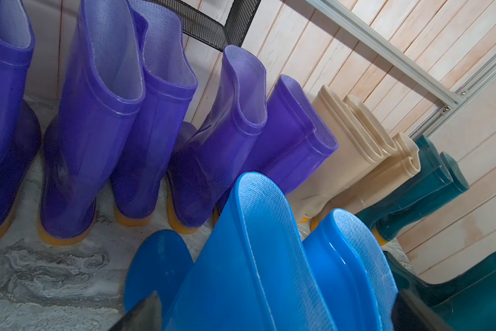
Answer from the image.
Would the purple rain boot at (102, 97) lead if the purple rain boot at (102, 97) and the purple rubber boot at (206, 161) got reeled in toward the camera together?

yes

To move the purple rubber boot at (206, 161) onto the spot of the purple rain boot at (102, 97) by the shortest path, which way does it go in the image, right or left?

left

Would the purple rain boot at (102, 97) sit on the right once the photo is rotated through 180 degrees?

yes

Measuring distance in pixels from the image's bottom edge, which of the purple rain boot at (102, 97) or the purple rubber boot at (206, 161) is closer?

the purple rubber boot

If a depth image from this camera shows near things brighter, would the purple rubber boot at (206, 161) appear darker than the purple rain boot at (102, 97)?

yes

